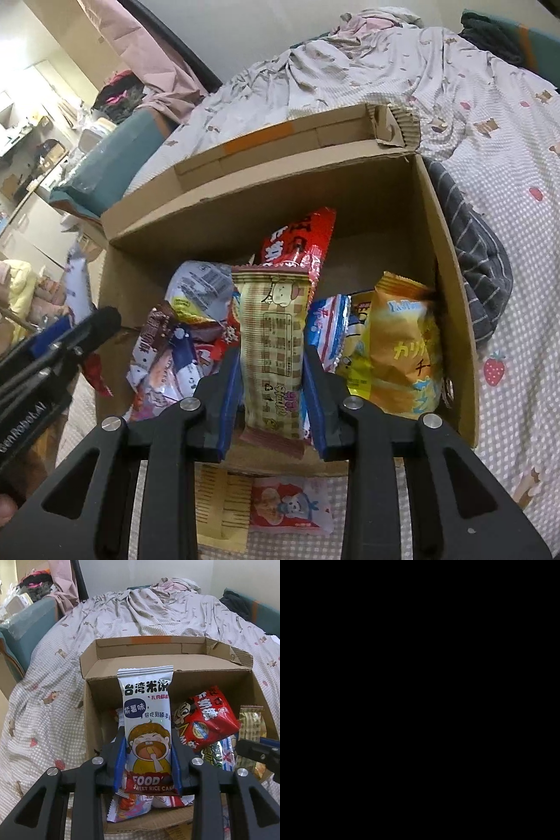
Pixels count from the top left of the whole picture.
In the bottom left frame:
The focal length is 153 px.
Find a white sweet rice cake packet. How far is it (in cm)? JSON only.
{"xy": [147, 723], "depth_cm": 10.0}
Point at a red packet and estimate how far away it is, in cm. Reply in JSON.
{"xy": [210, 718], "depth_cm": 19.3}
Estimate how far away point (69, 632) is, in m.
0.524
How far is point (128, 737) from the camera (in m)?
0.100
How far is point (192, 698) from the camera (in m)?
0.234
